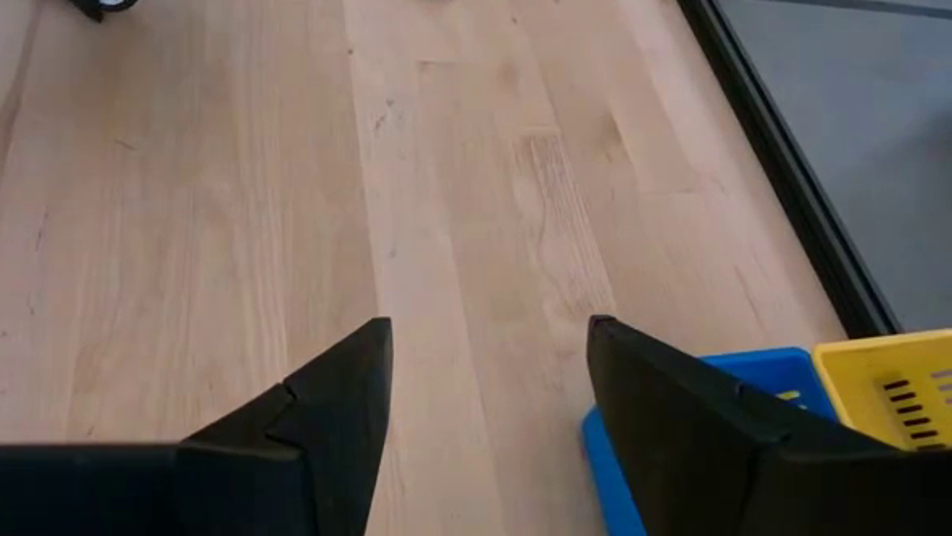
How far is the yellow bin near 885,373 from where the fingertips are? Use a full sentence. -> The distance from the fingertips to the yellow bin near 885,373 is 322 millimeters.
I'm trying to aim at the blue bin near 778,368 — tell me the sideways and up/down shift. Use a full sentence. -> You point straight at the blue bin near 778,368 after moving 154 millimeters to the right and 87 millimeters down.
How far forward until the jaws are level with the blue bin near 778,368? Use a full sentence. -> The axial distance from the jaws to the blue bin near 778,368 is 118 millimeters.
